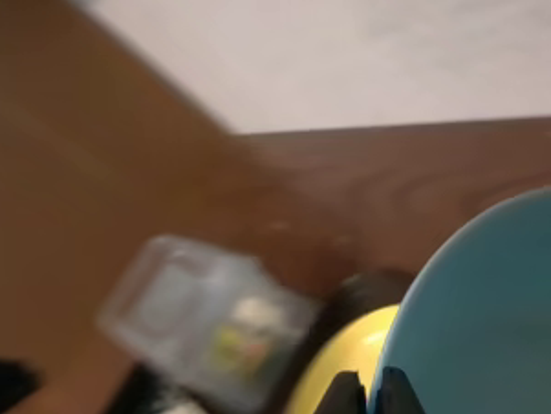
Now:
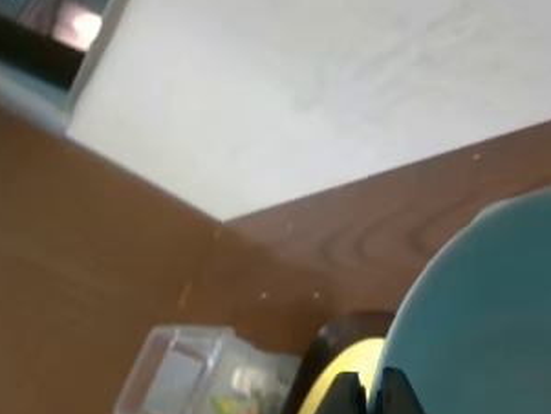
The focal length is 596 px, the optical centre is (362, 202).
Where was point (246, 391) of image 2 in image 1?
[255, 324]
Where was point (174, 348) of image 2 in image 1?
[174, 261]
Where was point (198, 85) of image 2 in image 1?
out of view
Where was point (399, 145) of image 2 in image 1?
[470, 99]
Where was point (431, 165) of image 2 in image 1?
[500, 128]
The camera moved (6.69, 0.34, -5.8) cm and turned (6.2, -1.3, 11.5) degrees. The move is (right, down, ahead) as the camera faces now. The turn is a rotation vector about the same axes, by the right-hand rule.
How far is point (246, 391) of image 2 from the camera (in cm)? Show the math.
Match in image 1: (255, 324)
Lens distortion: small
With the camera's turn undone = (255, 324) rotated by (-6.2, 1.3, -11.5) degrees = (299, 410)
Disparity in x = 299 − 246 = 53 px
Pixels from centre = 299 − 362 = -63 px
Depth = (focal length × move right − pixels from centre × move ahead) / disparity = (596 × 6.69 − (-63) × (-5.8)) / 53 = (3987.24 − 365.4) / 53 = 3621.84 / 53 = 68.3 cm
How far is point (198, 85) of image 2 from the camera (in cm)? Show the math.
Match in image 1: out of view, so can't triangulate
Depth ≈ 74.7 cm
